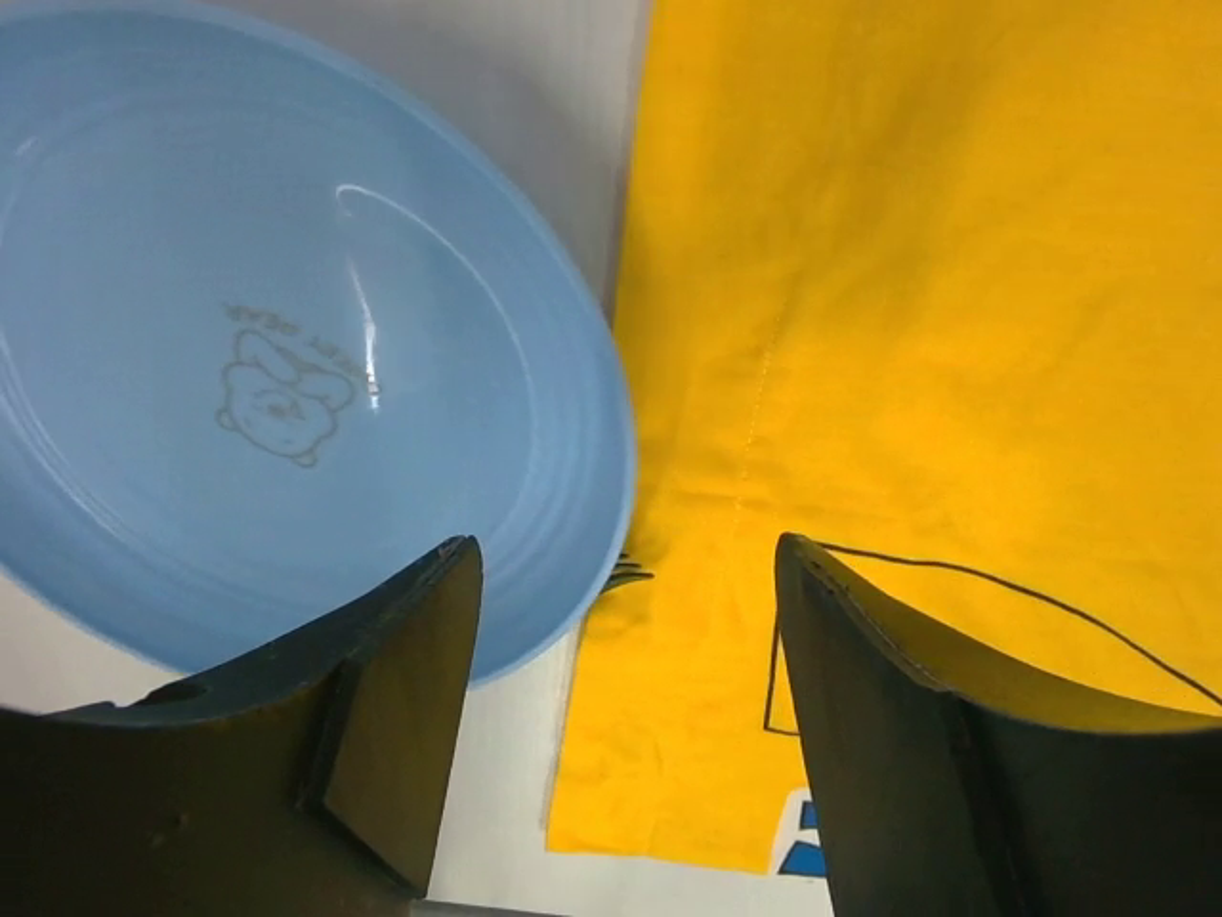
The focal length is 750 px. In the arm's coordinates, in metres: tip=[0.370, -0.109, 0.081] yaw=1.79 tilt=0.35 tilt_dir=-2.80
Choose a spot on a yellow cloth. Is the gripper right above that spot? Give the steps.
Yellow cloth: pixel (919, 325)
Going straight down, the gripper lands at: (633, 459)
Gap right in the picture ≈ 0.069 m
Gap up in the picture ≈ 0.027 m
Picture right, in the arm's axes = (cos(yaw), sin(yaw)) = (cos(1.79), sin(1.79)) = (-0.217, 0.976)
Picture up, in the arm's axes = (-sin(yaw), cos(yaw)) = (-0.976, -0.217)
Move = gap right × picture right + gap up × picture up = 0.069 × (-0.217, 0.976) + 0.027 × (-0.976, -0.217) = (-0.041, 0.061) m
Target = tip + move = (0.370, -0.109) + (-0.041, 0.061) = (0.329, -0.048) m
Length of the move = √((-0.041)² + 0.061²) = 0.073 m
Lined up (within 0.02 m)? 0.073 ≥ 0.02, so no
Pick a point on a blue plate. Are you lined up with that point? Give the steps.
Blue plate: pixel (302, 352)
Going straight down, the gripper lands at: (633, 459)
Gap right in the picture ≈ -0.092 m
Gap up in the picture ≈ 0.015 m
Picture right, in the arm's axes = (cos(yaw), sin(yaw)) = (cos(1.79), sin(1.79)) = (-0.217, 0.976)
Picture up, in the arm's axes = (-sin(yaw), cos(yaw)) = (-0.976, -0.217)
Move = gap right × picture right + gap up × picture up = -0.092 × (-0.217, 0.976) + 0.015 × (-0.976, -0.217) = (0.005, -0.093) m
Target = tip + move = (0.370, -0.109) + (0.005, -0.093) = (0.375, -0.202) m
Length of the move = √(0.005² + (-0.093)²) = 0.093 m
Lined up (within 0.02 m)? 0.093 ≥ 0.02, so no
